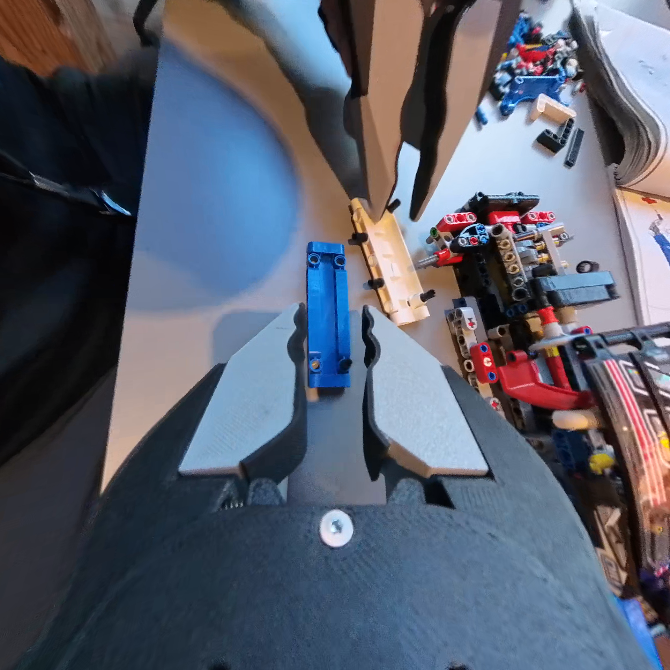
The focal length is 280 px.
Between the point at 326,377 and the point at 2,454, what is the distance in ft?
0.626

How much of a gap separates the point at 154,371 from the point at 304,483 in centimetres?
9.6

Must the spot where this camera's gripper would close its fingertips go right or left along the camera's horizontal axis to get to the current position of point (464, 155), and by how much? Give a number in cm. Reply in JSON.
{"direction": "right", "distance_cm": 10.6}

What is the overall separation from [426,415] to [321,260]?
0.125 meters

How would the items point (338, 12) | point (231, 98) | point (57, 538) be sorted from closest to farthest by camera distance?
point (338, 12) < point (57, 538) < point (231, 98)

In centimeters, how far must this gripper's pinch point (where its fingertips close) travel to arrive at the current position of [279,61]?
20.5

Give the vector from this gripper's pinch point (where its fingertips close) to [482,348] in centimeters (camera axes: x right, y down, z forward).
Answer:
(8.7, 2.2, 1.3)

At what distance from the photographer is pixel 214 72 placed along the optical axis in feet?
0.648

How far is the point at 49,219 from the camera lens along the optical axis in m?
0.154

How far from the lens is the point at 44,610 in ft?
0.483

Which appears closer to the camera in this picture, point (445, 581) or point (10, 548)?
point (445, 581)

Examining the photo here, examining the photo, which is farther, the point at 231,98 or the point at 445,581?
the point at 231,98

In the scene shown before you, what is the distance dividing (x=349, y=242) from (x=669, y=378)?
167mm

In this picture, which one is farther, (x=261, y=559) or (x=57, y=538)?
(x=57, y=538)

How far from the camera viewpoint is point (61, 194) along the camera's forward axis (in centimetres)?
15.8

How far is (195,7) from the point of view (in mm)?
208

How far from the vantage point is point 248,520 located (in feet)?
0.166

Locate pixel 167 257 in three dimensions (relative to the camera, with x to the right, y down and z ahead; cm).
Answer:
(-9.5, -4.4, 16.0)

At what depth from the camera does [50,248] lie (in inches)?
6.09

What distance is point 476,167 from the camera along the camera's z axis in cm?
22.7

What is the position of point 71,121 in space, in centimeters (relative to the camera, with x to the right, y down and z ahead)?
(-19.6, -15.9, 20.9)

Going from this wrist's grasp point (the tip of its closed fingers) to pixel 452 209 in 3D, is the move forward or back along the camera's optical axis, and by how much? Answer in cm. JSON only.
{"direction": "forward", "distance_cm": 5.8}

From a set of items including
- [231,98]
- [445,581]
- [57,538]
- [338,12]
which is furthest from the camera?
[231,98]

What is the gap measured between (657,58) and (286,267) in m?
0.492

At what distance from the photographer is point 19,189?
142 mm

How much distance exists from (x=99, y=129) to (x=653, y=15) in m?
0.647

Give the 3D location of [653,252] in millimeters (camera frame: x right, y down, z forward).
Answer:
(264, -68, 233)
